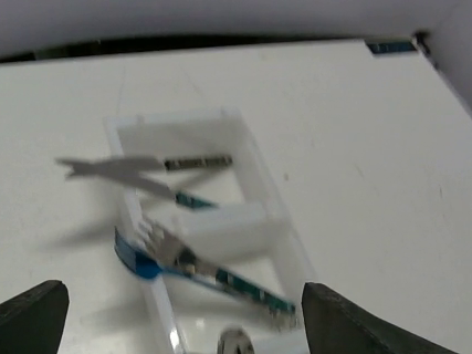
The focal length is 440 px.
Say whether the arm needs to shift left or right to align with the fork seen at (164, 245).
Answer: left
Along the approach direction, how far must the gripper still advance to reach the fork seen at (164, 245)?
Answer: about 130 mm
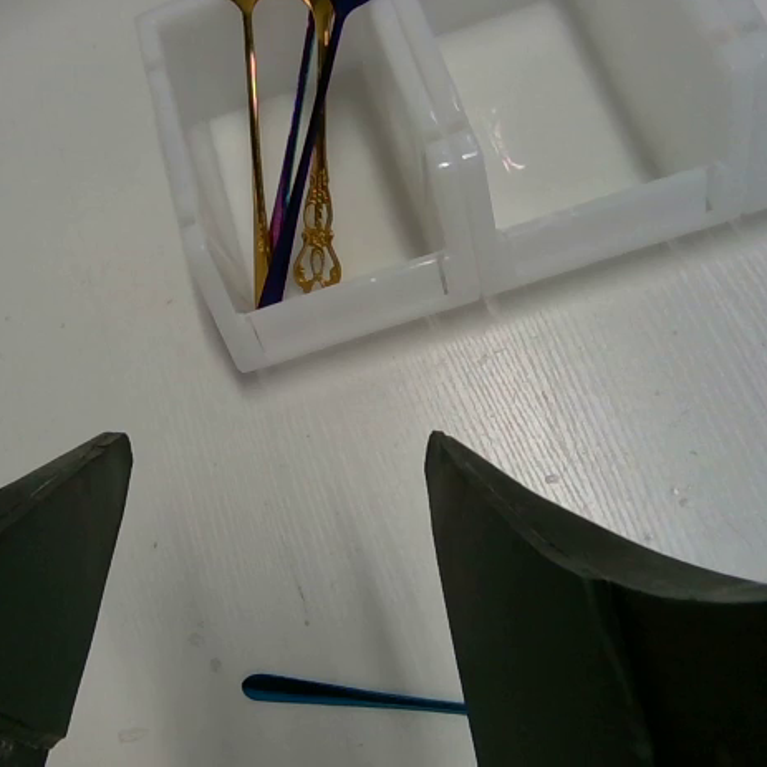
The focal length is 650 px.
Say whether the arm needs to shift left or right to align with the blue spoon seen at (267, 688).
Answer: left
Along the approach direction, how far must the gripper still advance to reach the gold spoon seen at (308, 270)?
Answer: about 175 mm
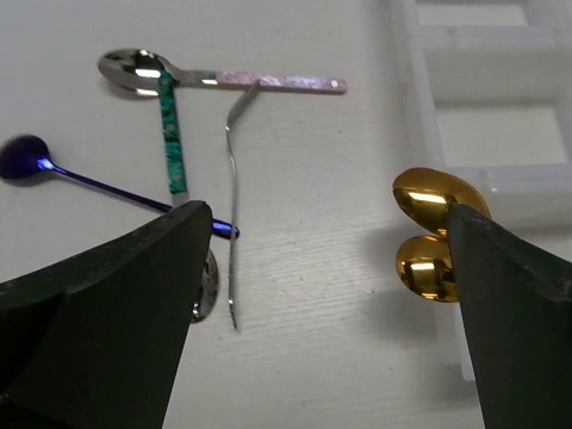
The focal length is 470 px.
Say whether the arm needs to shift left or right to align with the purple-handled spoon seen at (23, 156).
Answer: left
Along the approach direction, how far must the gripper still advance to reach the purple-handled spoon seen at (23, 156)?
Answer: about 148 mm
